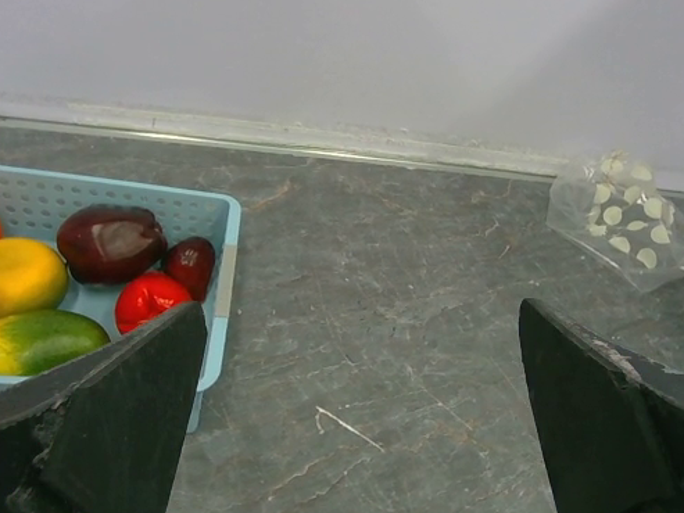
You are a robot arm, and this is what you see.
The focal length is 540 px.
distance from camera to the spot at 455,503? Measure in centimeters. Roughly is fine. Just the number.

44

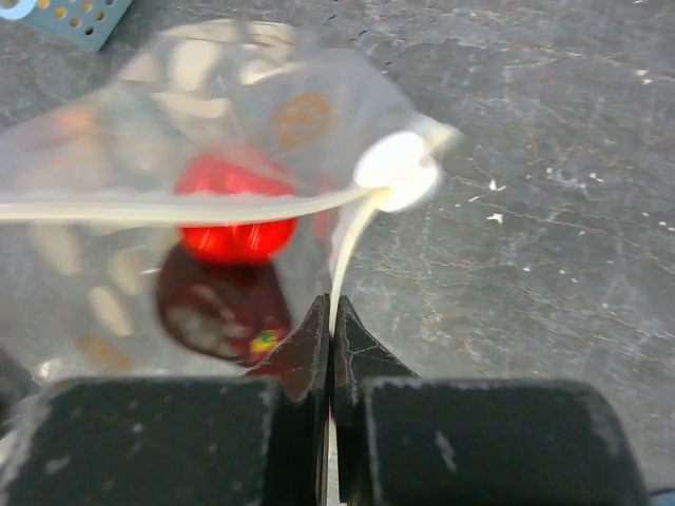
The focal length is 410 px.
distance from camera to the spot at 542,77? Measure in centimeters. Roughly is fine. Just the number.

31

